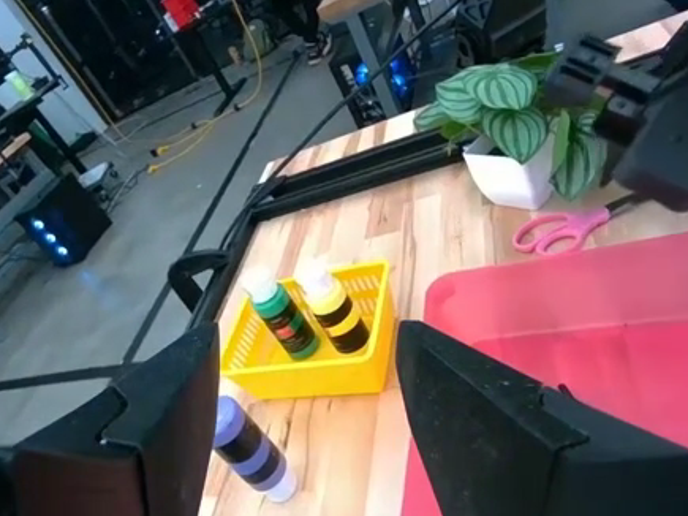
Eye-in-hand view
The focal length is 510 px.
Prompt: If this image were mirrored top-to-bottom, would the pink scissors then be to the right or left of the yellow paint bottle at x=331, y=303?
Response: right

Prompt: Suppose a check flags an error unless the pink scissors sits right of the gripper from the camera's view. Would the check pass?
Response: yes

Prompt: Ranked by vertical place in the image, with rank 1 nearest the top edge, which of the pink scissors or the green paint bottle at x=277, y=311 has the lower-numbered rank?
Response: the pink scissors

